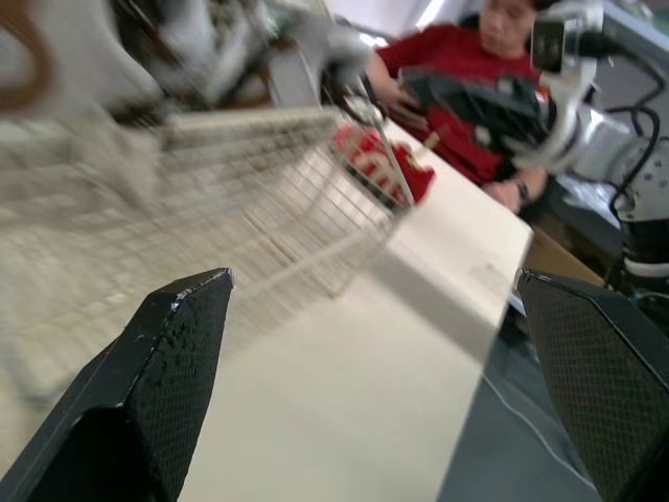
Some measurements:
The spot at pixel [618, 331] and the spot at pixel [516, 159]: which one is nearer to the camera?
the spot at pixel [618, 331]

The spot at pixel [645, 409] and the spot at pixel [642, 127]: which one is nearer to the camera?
the spot at pixel [645, 409]

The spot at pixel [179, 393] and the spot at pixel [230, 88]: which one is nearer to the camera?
the spot at pixel [179, 393]

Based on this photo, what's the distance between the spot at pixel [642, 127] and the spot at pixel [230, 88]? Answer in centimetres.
about 33.0 centimetres

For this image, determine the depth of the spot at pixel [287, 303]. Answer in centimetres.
about 31.2 centimetres

